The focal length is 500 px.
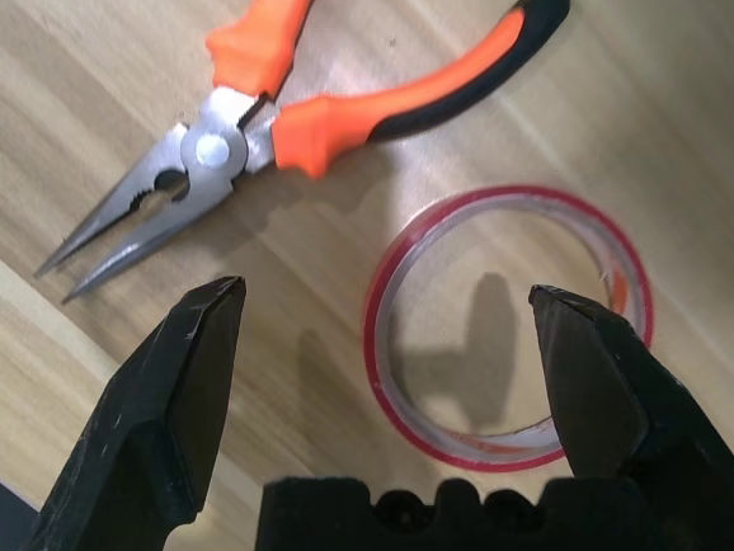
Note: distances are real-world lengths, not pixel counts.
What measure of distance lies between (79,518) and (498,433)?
132 mm

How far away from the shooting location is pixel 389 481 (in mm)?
164

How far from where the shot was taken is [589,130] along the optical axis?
0.155 metres

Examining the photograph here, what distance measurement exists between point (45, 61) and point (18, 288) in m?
0.066

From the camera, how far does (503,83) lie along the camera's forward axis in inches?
5.86

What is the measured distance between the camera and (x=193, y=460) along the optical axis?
0.279 ft

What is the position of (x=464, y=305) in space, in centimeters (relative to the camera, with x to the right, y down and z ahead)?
(3.0, 0.9, 15.8)

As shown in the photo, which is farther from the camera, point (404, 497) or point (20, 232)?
point (20, 232)

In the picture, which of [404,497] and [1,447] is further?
[1,447]

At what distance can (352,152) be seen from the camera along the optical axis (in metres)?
0.150

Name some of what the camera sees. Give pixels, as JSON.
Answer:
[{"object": "thin red tape ring", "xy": [509, 321]}]

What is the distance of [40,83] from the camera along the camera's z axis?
0.138 meters

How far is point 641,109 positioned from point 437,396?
0.355 ft

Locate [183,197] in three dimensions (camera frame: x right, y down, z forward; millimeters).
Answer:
(-52, -22, 142)

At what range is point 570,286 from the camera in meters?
0.162

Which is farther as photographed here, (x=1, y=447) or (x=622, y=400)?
(x=1, y=447)

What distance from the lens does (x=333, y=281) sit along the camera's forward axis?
154mm

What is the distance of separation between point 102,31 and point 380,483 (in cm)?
15.9
